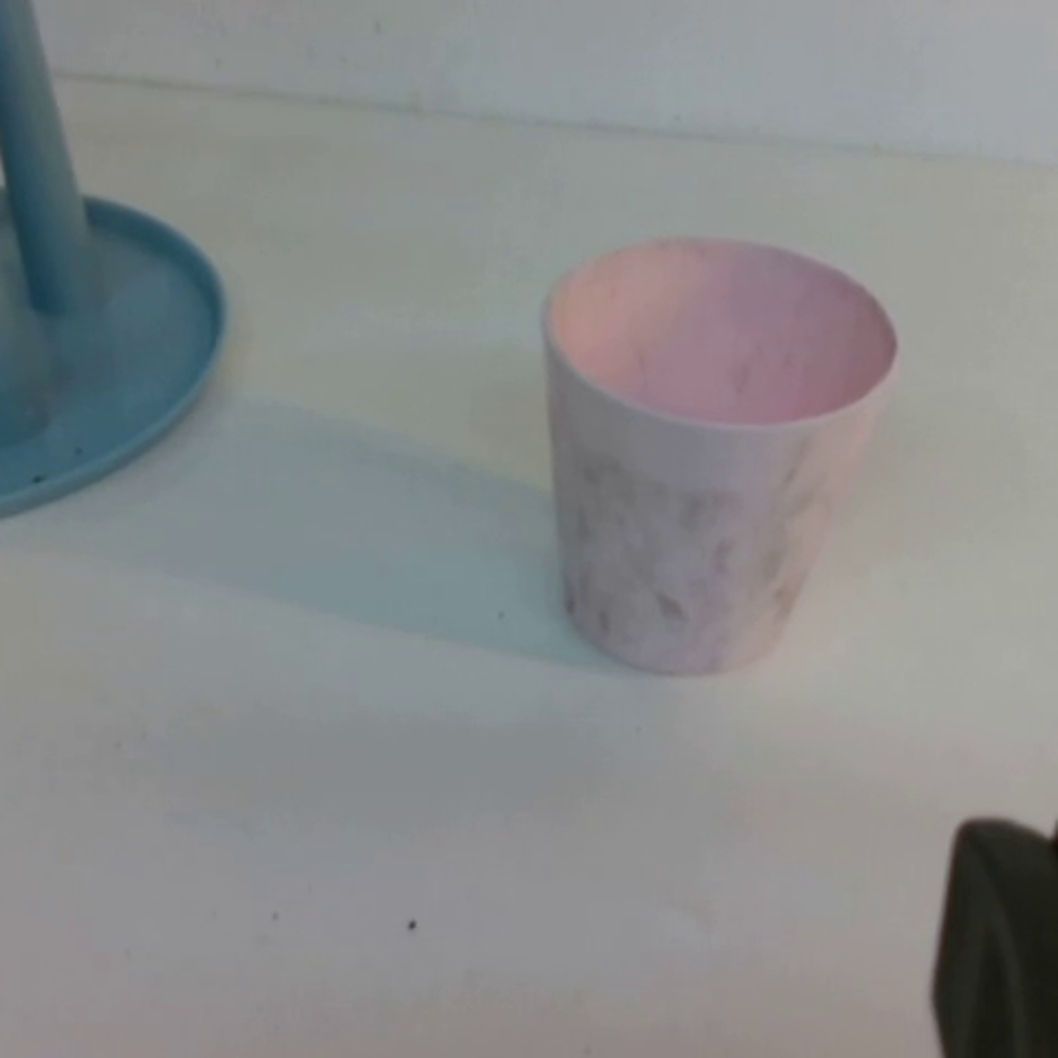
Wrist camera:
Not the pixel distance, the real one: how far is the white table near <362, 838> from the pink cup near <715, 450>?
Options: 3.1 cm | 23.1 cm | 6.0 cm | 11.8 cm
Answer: 11.8 cm
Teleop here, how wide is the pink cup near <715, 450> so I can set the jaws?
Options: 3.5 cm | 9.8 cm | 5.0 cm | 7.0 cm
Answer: 7.0 cm
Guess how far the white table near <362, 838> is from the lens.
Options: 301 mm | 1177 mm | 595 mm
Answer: 301 mm
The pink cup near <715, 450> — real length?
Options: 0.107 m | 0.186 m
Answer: 0.107 m
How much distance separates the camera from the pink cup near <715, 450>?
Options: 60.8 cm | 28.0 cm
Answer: 28.0 cm
